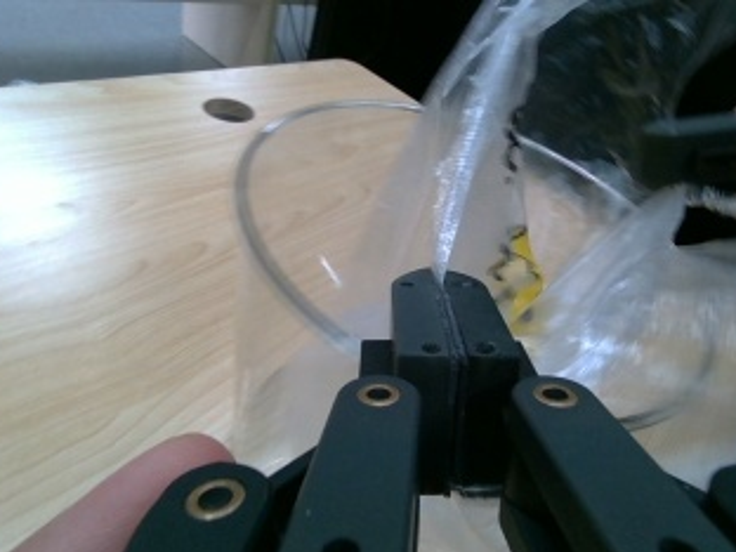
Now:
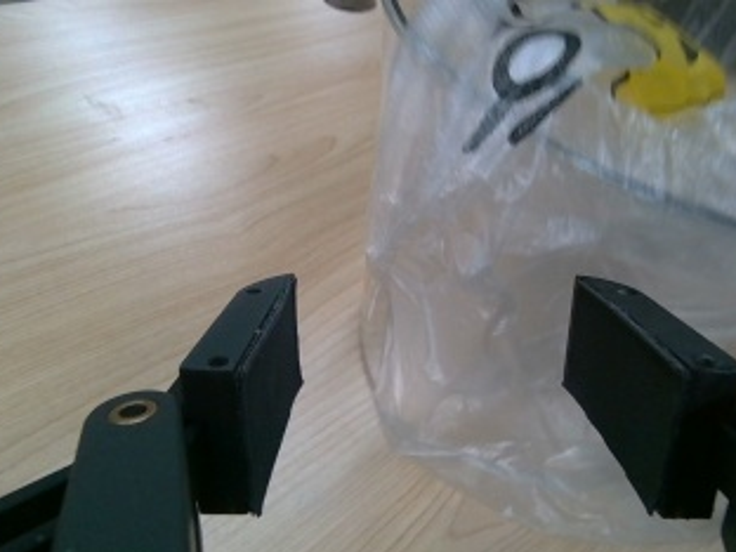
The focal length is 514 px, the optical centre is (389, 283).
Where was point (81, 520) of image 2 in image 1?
on the gripper
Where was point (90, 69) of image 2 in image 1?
out of view
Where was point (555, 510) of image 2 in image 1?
out of view
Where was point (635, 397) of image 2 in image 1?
on the gripper
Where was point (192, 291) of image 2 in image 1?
[46, 401]
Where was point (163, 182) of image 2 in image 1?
[24, 289]
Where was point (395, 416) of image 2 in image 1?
hidden
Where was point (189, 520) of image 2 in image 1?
on the gripper
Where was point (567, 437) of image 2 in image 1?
hidden
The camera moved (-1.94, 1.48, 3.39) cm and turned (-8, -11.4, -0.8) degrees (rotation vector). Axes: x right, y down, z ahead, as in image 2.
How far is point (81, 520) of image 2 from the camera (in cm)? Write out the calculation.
In image 1: it moves with the camera, so can't triangulate
Depth ≈ 5.0 cm
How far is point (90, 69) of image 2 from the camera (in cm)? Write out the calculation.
In image 1: out of view, so can't triangulate
Depth ≈ 34.5 cm
